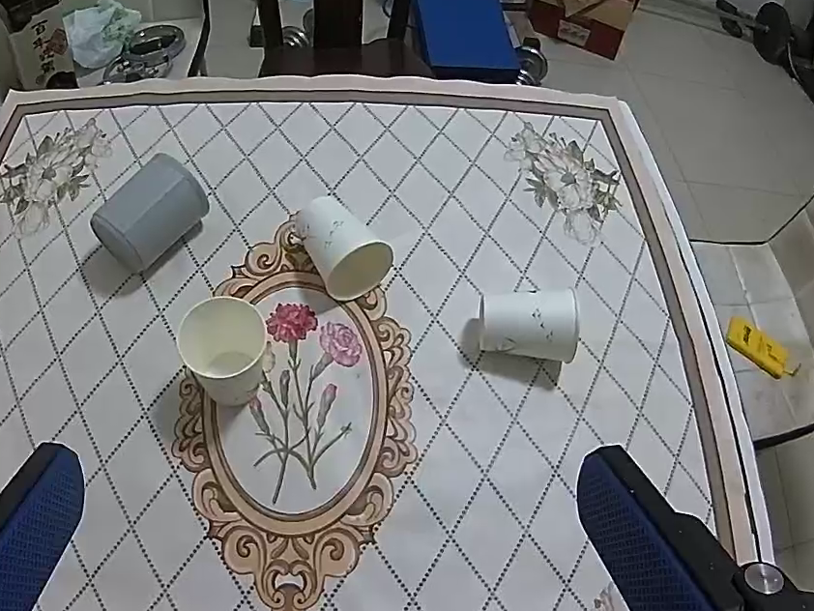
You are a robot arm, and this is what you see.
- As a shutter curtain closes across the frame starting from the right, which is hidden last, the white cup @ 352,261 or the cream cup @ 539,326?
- the white cup
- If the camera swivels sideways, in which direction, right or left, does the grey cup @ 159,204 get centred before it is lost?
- left
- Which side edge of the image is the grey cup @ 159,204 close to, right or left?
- left
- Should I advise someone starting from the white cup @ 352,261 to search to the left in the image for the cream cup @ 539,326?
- no
